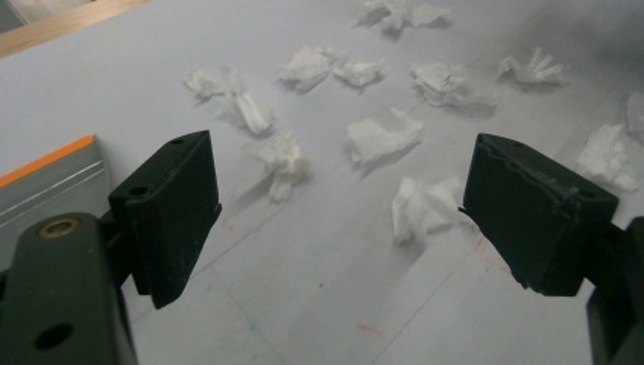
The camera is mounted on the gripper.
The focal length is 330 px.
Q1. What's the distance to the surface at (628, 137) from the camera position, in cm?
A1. 22.2 centimeters

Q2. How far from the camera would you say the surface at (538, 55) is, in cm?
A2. 26.3 centimeters

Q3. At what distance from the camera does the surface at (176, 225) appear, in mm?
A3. 78 millimeters

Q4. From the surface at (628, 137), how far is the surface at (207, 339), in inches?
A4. 11.4 inches

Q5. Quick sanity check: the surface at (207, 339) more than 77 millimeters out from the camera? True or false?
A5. true

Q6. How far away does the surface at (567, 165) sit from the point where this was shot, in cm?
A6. 21.1 centimeters

